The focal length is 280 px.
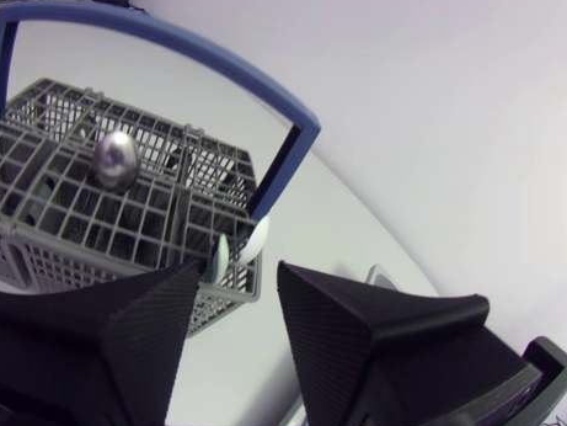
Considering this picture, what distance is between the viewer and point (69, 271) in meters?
0.133

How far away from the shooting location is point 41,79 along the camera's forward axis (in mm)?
152

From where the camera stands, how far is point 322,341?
80mm

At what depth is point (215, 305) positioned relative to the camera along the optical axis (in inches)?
7.10

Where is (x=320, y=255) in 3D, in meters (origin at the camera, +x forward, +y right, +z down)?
(0.428, 0.058, 0.066)

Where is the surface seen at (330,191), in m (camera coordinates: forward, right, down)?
(0.576, 0.098, -0.044)

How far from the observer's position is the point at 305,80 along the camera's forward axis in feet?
1.960

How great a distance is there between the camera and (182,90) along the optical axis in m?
0.498

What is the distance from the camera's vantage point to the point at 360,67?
53.2 cm

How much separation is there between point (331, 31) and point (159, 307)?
0.637 m

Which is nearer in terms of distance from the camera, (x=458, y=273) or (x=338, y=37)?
(x=338, y=37)

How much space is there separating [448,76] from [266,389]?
61.3cm

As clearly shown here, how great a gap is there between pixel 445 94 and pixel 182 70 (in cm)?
58.8

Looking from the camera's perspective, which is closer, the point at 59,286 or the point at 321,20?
the point at 59,286

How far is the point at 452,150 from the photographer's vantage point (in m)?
0.512

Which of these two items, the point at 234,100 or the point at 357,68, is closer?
the point at 357,68

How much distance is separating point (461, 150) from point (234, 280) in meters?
0.556

